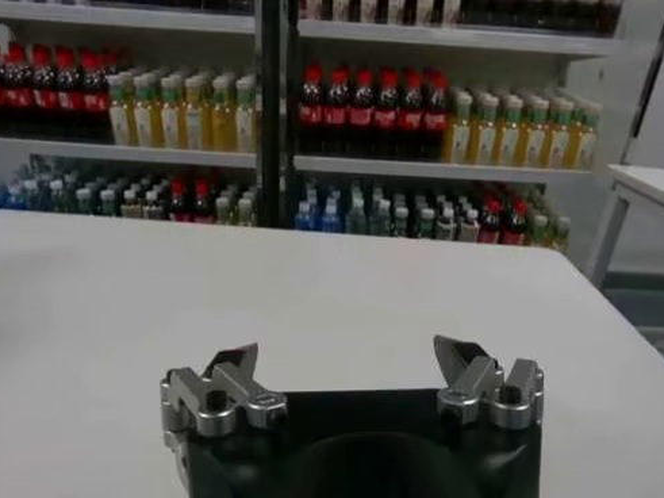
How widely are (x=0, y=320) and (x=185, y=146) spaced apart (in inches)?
38.43

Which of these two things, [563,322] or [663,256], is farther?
[663,256]

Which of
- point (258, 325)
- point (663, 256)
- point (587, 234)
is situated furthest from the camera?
point (663, 256)

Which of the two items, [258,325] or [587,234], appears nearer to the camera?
[258,325]

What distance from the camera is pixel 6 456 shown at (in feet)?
0.94

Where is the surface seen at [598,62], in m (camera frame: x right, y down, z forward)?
(0.800, -0.558, 1.330)

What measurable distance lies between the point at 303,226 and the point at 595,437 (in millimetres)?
1098

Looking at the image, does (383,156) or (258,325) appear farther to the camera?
(383,156)

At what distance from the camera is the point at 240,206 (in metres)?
1.36

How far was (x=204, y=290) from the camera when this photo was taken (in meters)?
0.48

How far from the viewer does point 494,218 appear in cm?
135.1

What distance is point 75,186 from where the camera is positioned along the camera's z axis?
139.3 centimetres

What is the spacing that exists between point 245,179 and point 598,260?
3.599 ft

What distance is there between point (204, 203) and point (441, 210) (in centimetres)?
72.5

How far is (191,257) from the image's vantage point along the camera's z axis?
53.8 centimetres

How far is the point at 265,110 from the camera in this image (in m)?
1.16

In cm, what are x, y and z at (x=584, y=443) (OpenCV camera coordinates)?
(18.6, 14.3, 32.1)

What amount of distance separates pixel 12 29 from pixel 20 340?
158.1cm

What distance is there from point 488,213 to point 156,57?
1196 millimetres

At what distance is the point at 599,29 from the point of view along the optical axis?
119.9cm

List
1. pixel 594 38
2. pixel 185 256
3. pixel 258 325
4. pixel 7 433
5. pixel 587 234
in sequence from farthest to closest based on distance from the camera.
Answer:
pixel 587 234, pixel 594 38, pixel 185 256, pixel 258 325, pixel 7 433

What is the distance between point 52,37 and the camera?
148.3 centimetres

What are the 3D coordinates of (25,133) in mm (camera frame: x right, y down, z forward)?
(-894, -336, 1300)
